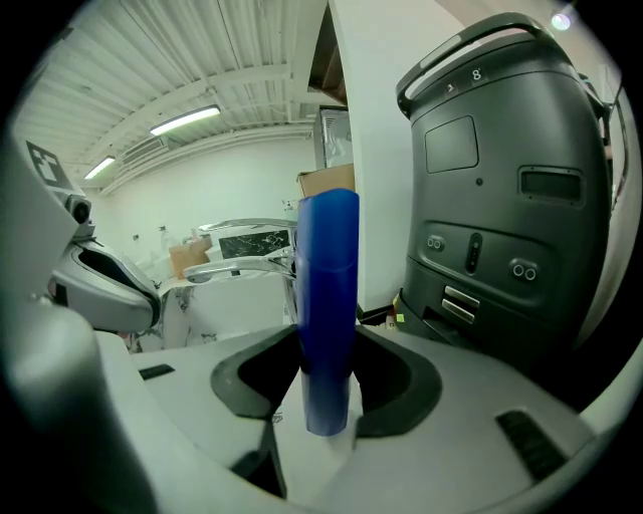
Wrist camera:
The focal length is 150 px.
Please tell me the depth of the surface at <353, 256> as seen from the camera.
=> Around 2.6 inches.
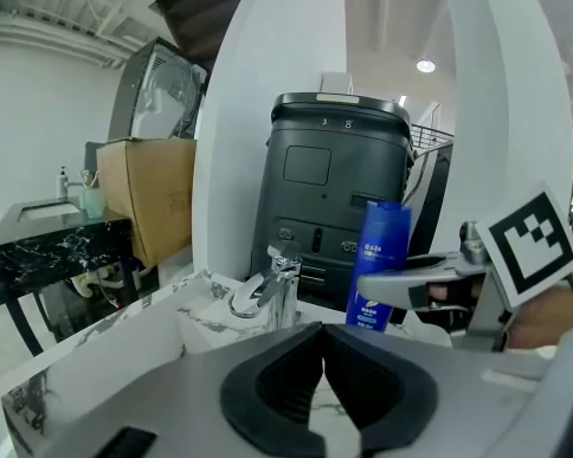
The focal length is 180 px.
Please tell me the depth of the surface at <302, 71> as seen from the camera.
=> Around 39.8 inches.
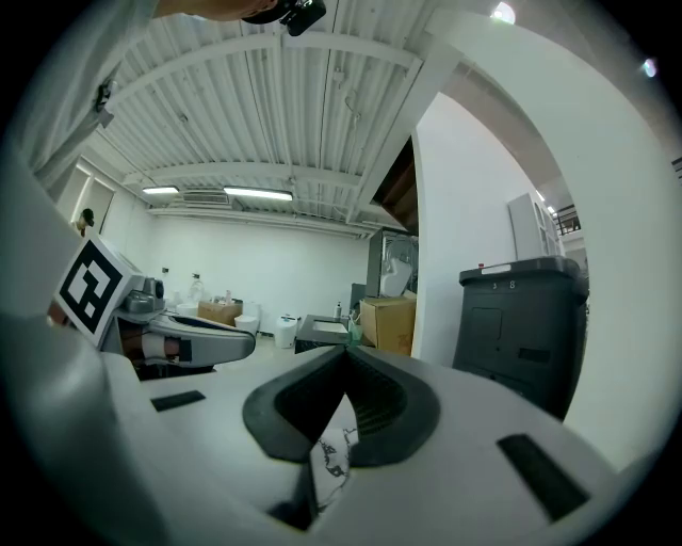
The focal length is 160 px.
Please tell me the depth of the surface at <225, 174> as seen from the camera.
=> Around 77.3 inches.
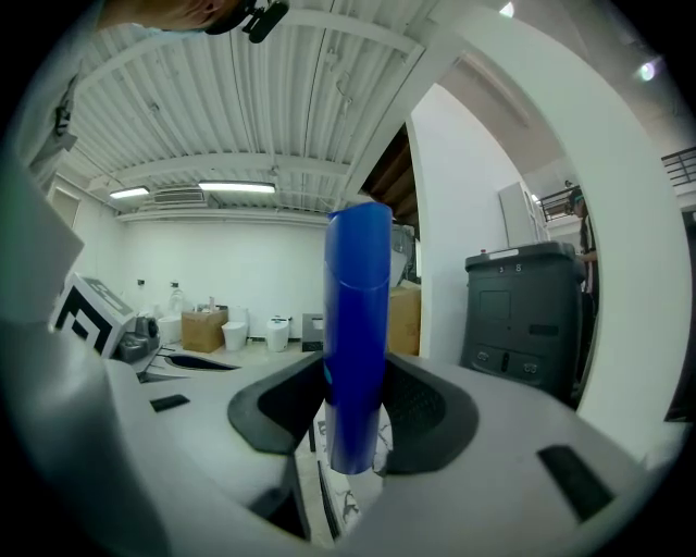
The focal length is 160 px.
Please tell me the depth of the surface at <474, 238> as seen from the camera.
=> Around 41.3 inches.
